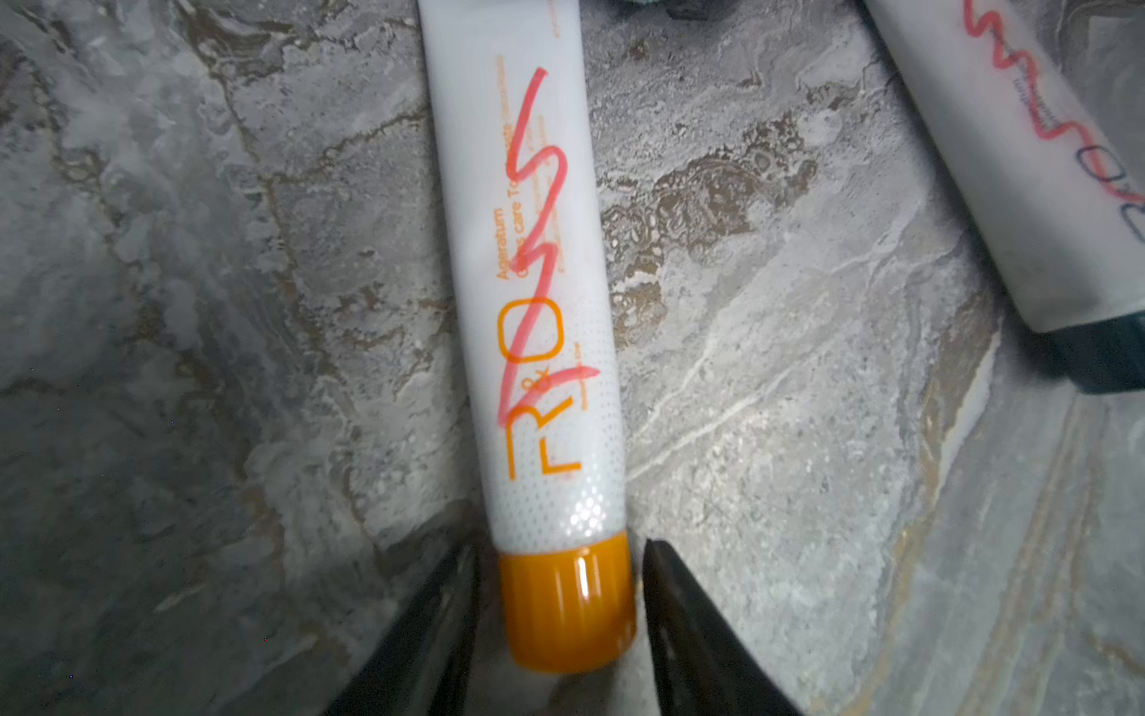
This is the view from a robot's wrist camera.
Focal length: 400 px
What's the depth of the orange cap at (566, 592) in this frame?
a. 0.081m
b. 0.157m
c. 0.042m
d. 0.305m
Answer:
a. 0.081m
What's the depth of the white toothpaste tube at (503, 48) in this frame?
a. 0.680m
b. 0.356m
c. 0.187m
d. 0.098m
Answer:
d. 0.098m
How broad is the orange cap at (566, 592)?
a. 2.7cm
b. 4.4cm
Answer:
a. 2.7cm
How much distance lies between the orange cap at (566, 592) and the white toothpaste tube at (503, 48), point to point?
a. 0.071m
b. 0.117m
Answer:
b. 0.117m
